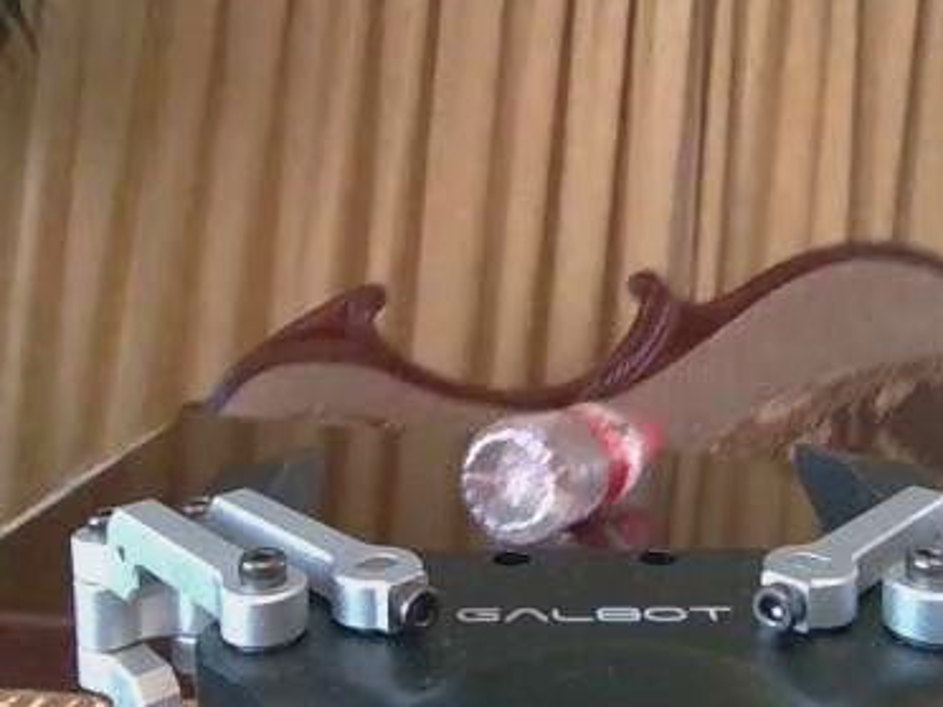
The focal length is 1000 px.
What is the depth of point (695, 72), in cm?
258.6
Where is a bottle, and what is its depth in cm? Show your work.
Position in the image: (556, 467)
Endpoints: (551, 411), (569, 531)
Span in the image = sqrt((569 - 551)**2 + (531 - 411)**2) = 121 px
Real span ~ 6.2 cm
Depth = focal length * real span / span in the image = 1000 * 6.2 / 121 = 51.2 cm
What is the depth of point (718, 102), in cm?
262.7
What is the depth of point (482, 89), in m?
2.545
